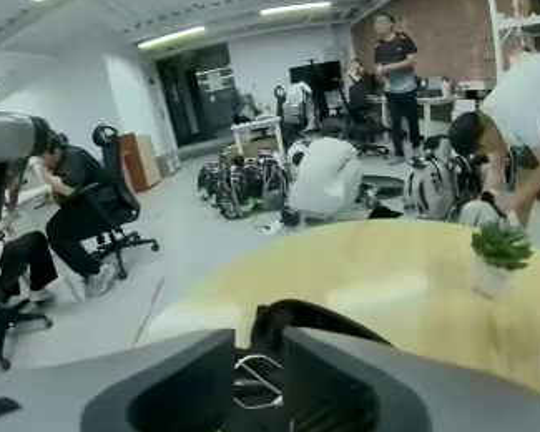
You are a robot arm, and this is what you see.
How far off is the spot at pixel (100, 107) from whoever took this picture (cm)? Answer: 325.7cm
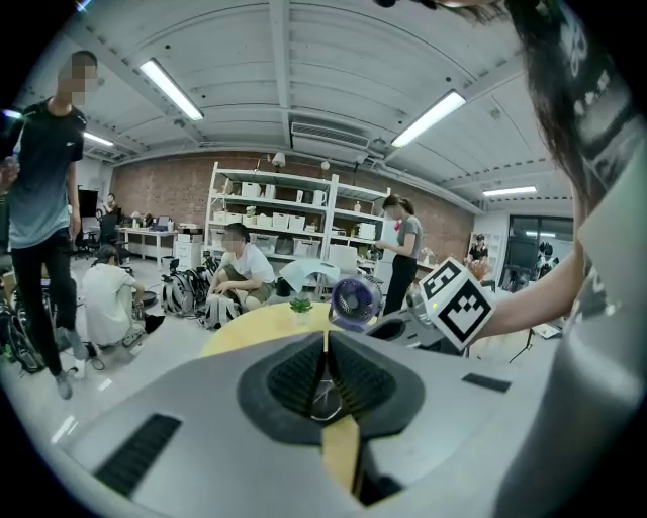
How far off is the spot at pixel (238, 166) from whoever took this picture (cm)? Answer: 251.2cm
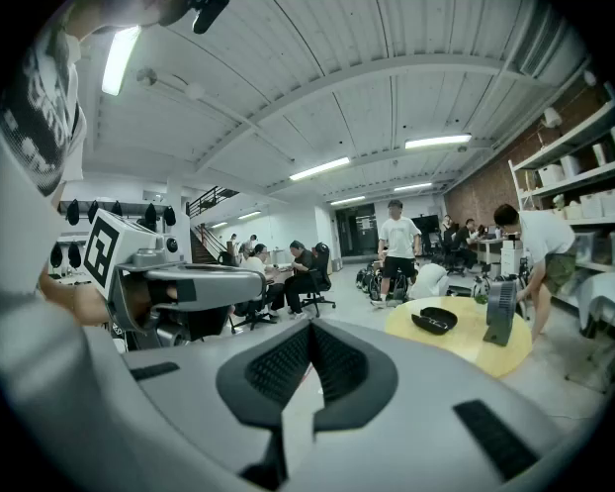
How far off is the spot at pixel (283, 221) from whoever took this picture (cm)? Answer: 505.7cm
